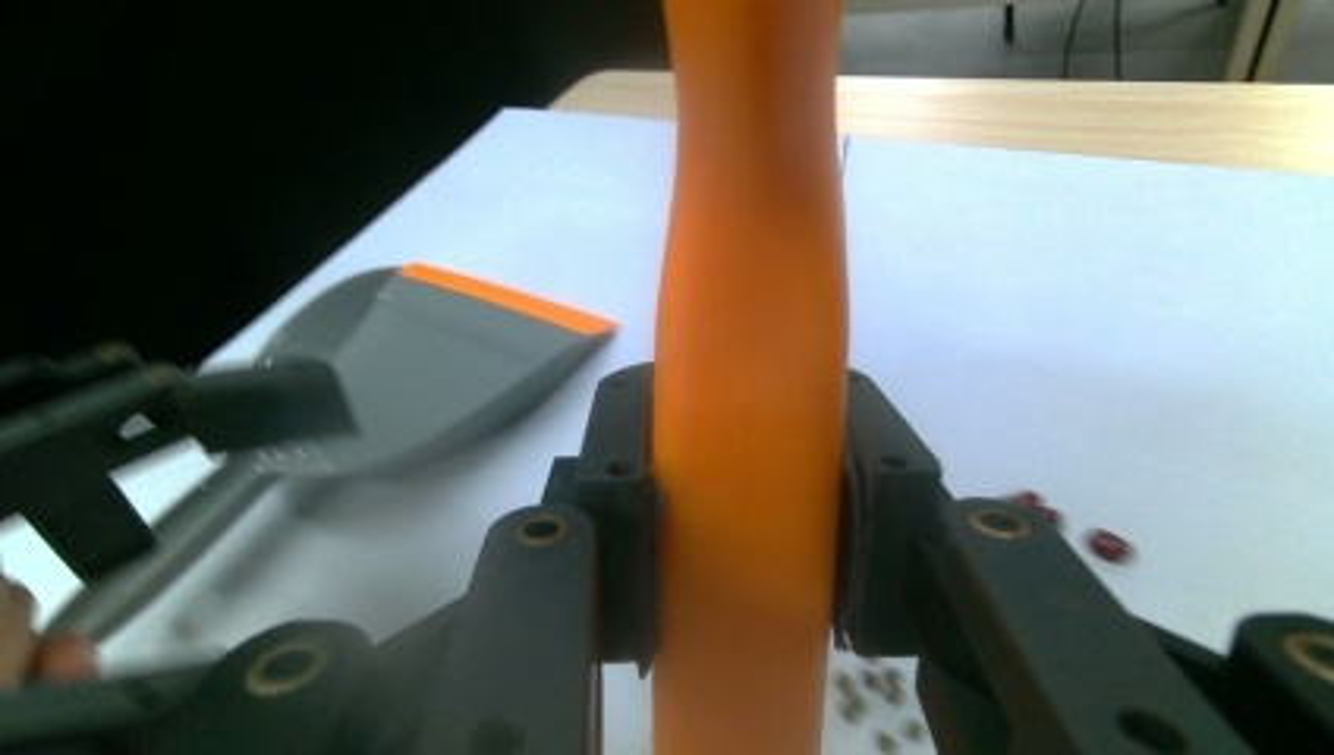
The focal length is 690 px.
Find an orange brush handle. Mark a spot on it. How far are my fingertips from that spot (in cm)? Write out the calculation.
Where the fingertips would meet: pixel (720, 416), depth ≈ 11.2 cm
Orange brush handle: pixel (753, 306), depth ≈ 7.6 cm
Ahead = object depth − fingertip depth = 7.6 − 11.2 = -3.6 cm
Right of the fingertips ≈ 0.1 cm
Down from the fingertips ≈ -1.4 cm
Distance = √(ahead² + right² + down²) = √((-3.6)² + 0.1² + (-1.4)²) = 3.9 cm
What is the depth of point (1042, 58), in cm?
147.3
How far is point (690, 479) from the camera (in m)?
0.080
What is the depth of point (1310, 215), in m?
0.258
